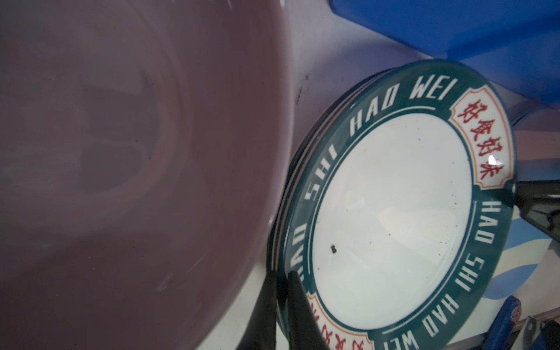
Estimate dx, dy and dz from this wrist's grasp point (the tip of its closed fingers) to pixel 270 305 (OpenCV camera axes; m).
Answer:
(-0.003, -0.006, -0.023)

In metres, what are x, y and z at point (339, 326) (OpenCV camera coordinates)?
(0.038, 0.095, 0.128)

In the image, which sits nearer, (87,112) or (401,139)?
(87,112)

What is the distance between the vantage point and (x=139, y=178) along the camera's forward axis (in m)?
0.09

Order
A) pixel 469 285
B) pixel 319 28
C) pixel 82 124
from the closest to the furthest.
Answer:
pixel 82 124, pixel 319 28, pixel 469 285

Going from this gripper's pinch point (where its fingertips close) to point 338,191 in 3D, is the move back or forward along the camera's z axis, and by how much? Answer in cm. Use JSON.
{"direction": "forward", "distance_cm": 1.9}

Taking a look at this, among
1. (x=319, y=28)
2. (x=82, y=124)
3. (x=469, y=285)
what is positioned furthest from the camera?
(x=469, y=285)

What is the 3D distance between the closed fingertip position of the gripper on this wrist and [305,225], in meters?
0.03

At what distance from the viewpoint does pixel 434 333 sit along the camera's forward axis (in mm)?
154

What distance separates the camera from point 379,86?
9.2 centimetres

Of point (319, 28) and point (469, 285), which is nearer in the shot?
point (319, 28)

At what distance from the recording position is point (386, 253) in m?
0.14

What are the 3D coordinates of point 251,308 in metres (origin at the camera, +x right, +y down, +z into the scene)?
(-0.020, 0.085, 0.129)

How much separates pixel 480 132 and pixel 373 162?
8.7cm

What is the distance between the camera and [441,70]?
0.343ft

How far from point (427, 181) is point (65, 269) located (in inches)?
8.04

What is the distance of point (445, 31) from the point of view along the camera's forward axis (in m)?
0.12

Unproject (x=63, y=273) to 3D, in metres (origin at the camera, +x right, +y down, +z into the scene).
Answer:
(-0.083, 0.036, 0.074)

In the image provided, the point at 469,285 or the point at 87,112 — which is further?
the point at 469,285

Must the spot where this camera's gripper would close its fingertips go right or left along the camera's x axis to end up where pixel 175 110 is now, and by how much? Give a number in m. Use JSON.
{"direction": "left", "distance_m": 0.049}

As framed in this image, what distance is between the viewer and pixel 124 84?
0.09 m

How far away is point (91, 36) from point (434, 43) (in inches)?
7.38

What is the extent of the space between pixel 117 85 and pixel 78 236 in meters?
0.06

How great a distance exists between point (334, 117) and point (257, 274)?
101 mm

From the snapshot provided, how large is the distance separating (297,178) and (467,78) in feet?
0.38

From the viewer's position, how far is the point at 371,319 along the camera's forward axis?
14.2 cm

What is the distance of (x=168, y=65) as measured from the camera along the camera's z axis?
90 millimetres
